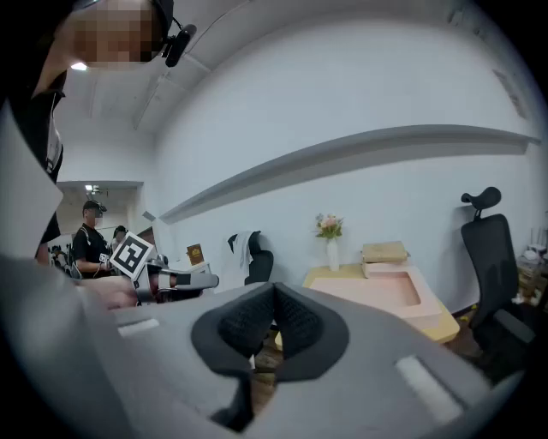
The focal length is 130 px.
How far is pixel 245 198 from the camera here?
3.514 ft

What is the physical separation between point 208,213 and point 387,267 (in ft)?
5.006

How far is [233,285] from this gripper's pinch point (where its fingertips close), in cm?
98.2

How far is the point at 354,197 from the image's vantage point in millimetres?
734

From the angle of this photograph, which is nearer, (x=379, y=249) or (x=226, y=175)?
(x=379, y=249)

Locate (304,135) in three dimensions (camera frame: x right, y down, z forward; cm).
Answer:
(18.1, -49.5, 67.0)

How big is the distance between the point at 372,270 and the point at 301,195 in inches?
24.50

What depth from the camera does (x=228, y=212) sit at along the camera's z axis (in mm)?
1169

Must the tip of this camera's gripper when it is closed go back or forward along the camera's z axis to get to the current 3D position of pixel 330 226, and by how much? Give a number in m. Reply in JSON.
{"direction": "forward", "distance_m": 0.578}

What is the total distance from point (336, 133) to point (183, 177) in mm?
1505

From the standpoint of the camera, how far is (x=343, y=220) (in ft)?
2.539

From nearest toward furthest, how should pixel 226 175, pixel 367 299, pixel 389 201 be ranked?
pixel 367 299 < pixel 389 201 < pixel 226 175

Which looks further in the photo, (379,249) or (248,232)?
(248,232)

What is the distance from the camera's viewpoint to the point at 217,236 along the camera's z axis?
1270 mm

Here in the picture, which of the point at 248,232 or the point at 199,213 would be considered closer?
the point at 248,232

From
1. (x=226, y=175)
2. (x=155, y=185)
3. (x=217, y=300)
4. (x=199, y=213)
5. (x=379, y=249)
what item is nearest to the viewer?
(x=217, y=300)

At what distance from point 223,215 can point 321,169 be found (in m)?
0.943

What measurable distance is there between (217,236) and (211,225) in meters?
0.141

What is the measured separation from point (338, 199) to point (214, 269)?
1.431 m

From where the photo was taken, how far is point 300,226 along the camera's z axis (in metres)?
0.897

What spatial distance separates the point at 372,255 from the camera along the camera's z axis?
0.542 metres

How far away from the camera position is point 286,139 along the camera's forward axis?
2.362 ft

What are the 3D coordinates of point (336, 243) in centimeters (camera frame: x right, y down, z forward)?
(39.2, 15.3, 74.4)

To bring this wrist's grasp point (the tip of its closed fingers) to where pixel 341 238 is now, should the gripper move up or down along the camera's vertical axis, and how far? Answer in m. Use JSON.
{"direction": "down", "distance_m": 0.076}

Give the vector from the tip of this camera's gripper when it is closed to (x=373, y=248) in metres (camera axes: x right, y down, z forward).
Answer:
(0.563, 0.108, 0.497)

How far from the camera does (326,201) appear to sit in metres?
0.808

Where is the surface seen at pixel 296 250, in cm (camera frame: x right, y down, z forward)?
(17.0, 23.3, 92.6)
